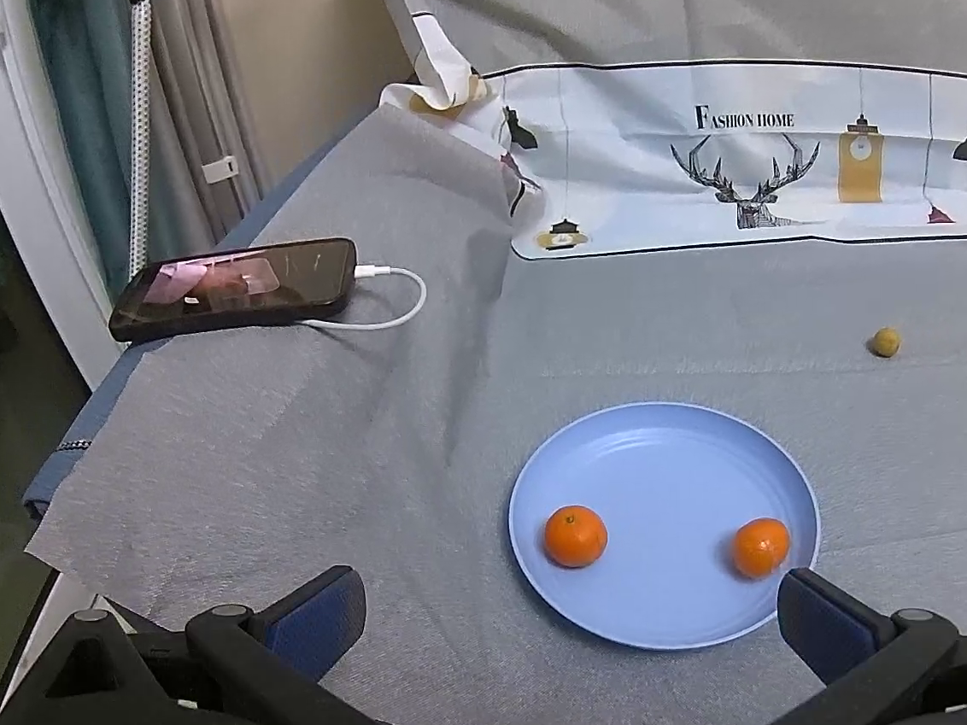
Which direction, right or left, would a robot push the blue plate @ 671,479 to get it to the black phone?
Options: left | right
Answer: left
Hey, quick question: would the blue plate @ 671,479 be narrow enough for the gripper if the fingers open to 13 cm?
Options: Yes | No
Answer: No
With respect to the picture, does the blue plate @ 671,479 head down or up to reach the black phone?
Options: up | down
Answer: up
